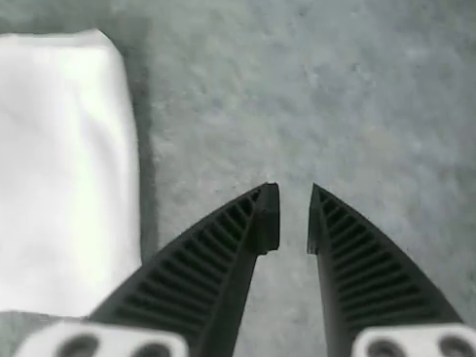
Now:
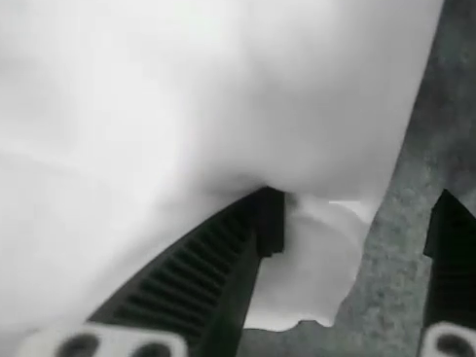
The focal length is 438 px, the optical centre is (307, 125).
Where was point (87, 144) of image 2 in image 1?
[17, 211]
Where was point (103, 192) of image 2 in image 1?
[26, 235]
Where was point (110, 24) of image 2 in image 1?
[21, 156]
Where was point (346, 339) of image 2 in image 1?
hidden
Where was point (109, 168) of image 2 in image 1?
[27, 222]
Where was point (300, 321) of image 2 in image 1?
hidden
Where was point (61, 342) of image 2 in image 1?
on the gripper
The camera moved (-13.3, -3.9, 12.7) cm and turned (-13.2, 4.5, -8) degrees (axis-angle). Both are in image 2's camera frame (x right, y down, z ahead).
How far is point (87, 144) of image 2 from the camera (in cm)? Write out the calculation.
Same point in image 1: (17, 211)
Lens distortion: small
Without the rotation = (17, 211) rotated by (13.2, -4.5, 8) degrees = (-35, 66)
Parallax in x = -35 − 87 = -122 px
Pixels from centre = -35 − 307 = -342 px
Depth = (focal length × move right − pixels from centre × move ahead) ÷ parallax = (438 × (-13.3) − (-342) × 12.7) ÷ (-122) = (-5825.4 − (-4343.4)) ÷ (-122) = -1482 ÷ (-122) = 12.1 cm
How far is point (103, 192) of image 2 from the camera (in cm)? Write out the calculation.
Same point in image 1: (26, 235)
Lens distortion: small
Without the rotation = (26, 235) rotated by (13.2, -4.5, 8) degrees = (-25, 92)
Parallax in x = -25 − 103 = -128 px
Pixels from centre = -25 − 307 = -332 px
Depth = (focal length × move right − pixels from centre × move ahead) ÷ parallax = (438 × (-13.3) − (-332) × 12.7) ÷ (-128) = (-5825.4 − (-4216.4)) ÷ (-128) = -1609 ÷ (-128) = 12.6 cm
